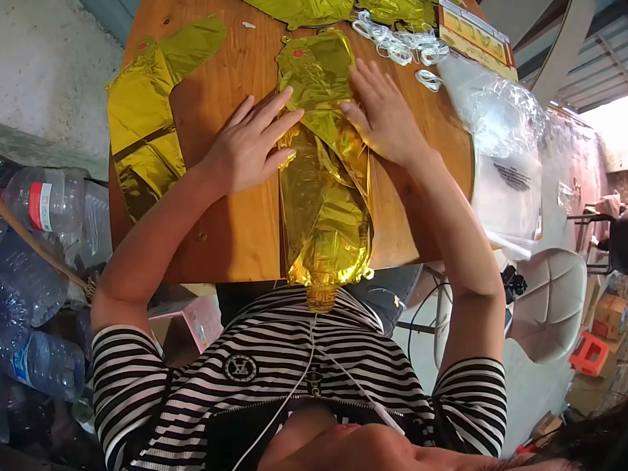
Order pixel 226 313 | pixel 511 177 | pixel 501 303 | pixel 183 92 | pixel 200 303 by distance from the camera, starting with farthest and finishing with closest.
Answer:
pixel 200 303 → pixel 226 313 → pixel 511 177 → pixel 183 92 → pixel 501 303

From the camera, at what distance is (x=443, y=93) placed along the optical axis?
1.163ft

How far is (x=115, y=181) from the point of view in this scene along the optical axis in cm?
31.6

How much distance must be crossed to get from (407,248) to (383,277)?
21.0 cm

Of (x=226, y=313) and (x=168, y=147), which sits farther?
(x=226, y=313)

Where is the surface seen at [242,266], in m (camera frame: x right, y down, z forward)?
(-0.098, 0.043, 0.345)

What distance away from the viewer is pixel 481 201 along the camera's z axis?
1.176 ft

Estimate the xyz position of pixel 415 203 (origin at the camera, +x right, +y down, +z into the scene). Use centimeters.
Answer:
(15.1, -4.6, 35.9)

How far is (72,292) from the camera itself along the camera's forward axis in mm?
614

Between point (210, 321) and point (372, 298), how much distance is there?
62.4cm

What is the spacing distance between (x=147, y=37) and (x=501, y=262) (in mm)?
1166

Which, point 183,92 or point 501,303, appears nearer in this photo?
point 501,303

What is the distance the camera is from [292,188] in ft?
1.133

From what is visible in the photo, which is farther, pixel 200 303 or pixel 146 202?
pixel 200 303

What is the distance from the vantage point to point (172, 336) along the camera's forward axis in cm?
96.5

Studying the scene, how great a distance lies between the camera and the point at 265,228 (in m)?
0.345

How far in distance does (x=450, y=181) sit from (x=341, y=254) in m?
0.177

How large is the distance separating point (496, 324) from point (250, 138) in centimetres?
39.6

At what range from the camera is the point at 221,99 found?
0.326 metres

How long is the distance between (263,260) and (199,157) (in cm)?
17.5

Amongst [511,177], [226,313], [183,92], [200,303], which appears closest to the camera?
[183,92]

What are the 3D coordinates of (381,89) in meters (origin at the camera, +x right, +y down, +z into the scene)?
(0.097, -0.199, 0.304)

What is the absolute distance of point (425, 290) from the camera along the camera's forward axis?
1113 mm
